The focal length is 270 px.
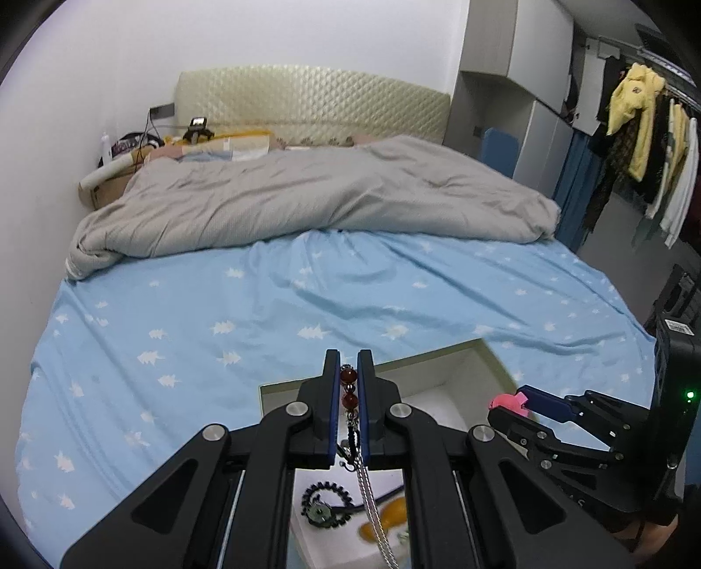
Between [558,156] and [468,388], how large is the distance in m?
2.32

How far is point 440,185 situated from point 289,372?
89.2 centimetres

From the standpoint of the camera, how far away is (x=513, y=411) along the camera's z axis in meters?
0.16

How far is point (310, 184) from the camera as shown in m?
0.61

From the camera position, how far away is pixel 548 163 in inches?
59.38

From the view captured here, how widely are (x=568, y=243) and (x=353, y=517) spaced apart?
2579 millimetres

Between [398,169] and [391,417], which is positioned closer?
[391,417]

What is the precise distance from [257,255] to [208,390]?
0.951 feet

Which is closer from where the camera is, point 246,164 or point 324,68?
point 246,164

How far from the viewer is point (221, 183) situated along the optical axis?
0.70 meters

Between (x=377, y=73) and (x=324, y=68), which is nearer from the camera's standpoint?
(x=324, y=68)

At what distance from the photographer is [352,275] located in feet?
1.60

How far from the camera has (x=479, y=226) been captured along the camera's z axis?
70.1cm

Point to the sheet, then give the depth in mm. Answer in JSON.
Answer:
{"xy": [175, 307], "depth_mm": 376}

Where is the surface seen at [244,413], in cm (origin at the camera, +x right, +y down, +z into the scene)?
(-11.9, 14.5, 27.3)

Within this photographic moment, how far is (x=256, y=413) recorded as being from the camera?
0.28 metres

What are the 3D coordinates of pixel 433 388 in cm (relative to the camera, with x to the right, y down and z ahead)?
(11.5, 13.4, 32.9)

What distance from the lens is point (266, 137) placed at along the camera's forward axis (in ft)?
3.56
